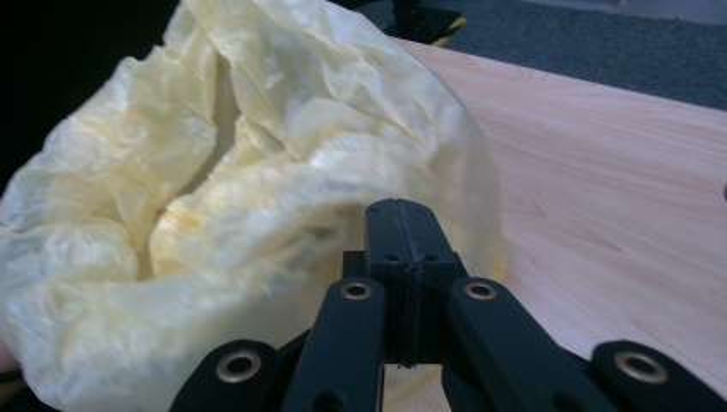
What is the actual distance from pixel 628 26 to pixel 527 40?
315 millimetres

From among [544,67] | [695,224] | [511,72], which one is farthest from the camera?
[544,67]

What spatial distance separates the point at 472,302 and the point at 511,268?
1.043ft

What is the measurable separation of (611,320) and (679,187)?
0.15 metres

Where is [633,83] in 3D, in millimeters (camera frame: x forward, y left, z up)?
(1128, -826, 373)

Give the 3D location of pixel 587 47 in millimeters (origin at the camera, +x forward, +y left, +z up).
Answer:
(1268, -769, 543)

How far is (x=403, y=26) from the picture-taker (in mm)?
1620

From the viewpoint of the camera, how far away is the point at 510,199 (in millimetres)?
399

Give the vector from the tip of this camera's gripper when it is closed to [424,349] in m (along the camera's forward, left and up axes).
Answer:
(-0.029, -0.005, -0.026)

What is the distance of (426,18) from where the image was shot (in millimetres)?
1650

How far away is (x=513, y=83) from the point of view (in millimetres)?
487

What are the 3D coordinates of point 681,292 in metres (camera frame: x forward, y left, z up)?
(0.300, -0.259, -0.071)

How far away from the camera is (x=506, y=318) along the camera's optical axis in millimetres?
64

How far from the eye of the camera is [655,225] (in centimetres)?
33.4

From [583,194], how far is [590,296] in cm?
10.6

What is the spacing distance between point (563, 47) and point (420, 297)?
1.52 m

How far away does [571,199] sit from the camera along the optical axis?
37.5 cm

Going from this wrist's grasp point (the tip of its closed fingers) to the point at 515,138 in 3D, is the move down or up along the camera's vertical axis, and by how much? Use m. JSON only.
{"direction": "up", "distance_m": 0.086}

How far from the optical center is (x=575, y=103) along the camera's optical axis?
1.426ft

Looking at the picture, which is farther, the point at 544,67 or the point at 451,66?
the point at 544,67

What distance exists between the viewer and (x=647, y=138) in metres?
0.38

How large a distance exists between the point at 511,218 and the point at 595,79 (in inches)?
42.45

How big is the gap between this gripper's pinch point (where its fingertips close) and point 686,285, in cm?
32.3

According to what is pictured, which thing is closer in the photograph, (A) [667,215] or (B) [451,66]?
(A) [667,215]

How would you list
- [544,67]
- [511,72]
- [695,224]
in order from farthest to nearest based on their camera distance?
[544,67] > [511,72] > [695,224]

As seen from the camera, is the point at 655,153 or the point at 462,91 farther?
the point at 462,91

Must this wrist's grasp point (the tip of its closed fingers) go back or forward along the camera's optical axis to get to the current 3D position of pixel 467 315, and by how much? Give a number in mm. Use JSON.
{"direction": "back", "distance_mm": 47}
